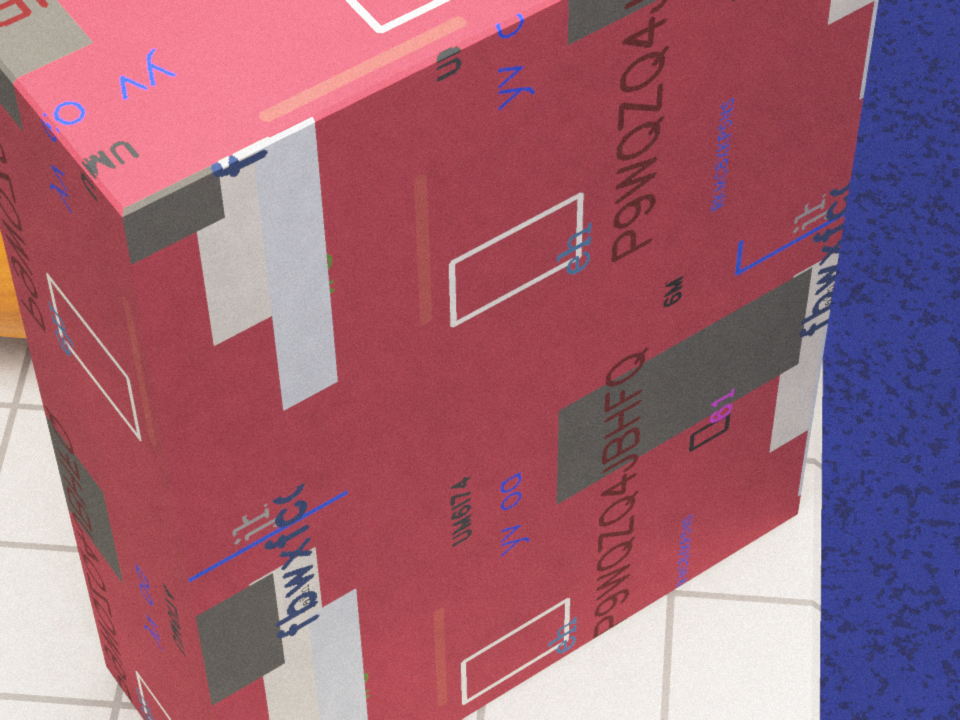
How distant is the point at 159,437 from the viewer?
16.15 inches

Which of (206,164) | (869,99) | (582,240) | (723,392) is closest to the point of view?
(206,164)

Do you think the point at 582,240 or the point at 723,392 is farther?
the point at 723,392

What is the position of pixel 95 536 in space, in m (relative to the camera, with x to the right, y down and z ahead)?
(-0.077, 0.035, 0.494)

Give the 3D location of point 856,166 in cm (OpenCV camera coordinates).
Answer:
(29.4, -15.1, 192.3)

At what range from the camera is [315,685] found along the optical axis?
1.621ft

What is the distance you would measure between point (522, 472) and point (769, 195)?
7.3 cm

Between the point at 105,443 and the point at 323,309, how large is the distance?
60mm

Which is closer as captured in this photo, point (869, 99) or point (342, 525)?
point (342, 525)

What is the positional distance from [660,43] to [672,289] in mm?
69

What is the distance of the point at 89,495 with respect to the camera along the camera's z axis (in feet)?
1.576

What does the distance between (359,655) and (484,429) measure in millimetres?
60

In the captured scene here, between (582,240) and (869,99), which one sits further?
(869,99)

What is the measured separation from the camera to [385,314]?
423 mm

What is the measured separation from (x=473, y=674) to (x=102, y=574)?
0.084 metres

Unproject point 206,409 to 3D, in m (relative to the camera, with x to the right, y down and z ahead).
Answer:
(-0.046, 0.008, 0.410)

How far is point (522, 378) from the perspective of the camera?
1.521 feet

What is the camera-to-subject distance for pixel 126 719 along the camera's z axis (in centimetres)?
54.5

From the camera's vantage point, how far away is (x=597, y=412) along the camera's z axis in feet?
1.604

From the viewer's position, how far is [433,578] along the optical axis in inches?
19.44

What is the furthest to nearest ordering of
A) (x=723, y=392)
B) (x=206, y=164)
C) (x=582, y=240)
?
(x=723, y=392), (x=582, y=240), (x=206, y=164)

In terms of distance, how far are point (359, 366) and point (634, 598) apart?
0.147 m

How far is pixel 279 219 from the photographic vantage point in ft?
1.275
